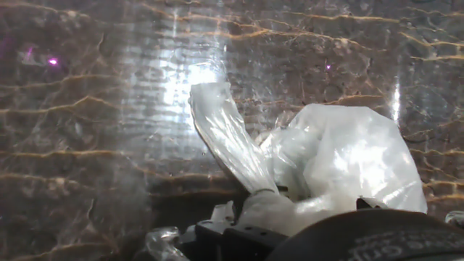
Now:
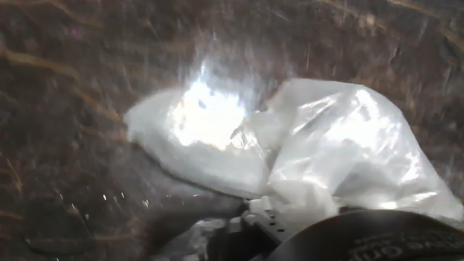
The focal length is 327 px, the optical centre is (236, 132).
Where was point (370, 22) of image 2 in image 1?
[344, 42]
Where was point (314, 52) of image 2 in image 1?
[305, 80]
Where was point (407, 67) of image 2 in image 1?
[380, 72]
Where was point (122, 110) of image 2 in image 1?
[171, 169]
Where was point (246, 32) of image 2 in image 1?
[249, 79]
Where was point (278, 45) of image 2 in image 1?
[276, 82]
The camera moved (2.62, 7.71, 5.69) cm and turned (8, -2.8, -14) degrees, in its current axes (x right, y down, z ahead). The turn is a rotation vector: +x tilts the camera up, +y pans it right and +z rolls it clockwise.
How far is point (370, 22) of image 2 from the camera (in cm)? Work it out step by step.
Match in image 1: (344, 42)
Lens distortion: small
With the camera's turn undone = (344, 42) rotated by (-8, 2.8, 14) degrees = (372, 118)
Shift in y = 118 - 22 = 96 px
Pixels from centre = 118 - 132 = -14 px
Depth = (focal length * move down - pixels from centre * move ahead) / shift = (327 * 7.71 - (-14) * 5.69) / 96 = (2521.17 - (-79.66)) / 96 = 2600.83 / 96 = 27.1 cm
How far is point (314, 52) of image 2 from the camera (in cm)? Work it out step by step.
Match in image 1: (305, 80)
Lens distortion: small
With the camera's turn undone = (305, 80) rotated by (-8, 2.8, 14) degrees = (326, 145)
Shift in y = 145 - 52 = 93 px
Pixels from centre = 145 - 132 = 13 px
Depth = (focal length * move down - pixels from centre * move ahead) / shift = (327 * 7.71 - 13 * 5.69) / 93 = (2521.17 - 73.97) / 93 = 2447.2 / 93 = 26.3 cm
